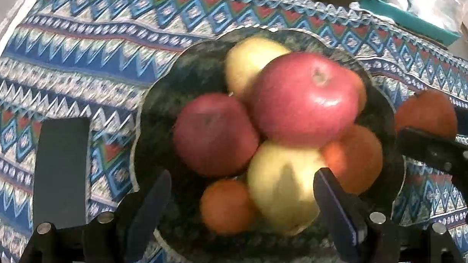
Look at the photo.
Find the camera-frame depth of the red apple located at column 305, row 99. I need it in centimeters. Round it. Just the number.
13
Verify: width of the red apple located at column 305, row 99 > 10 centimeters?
no
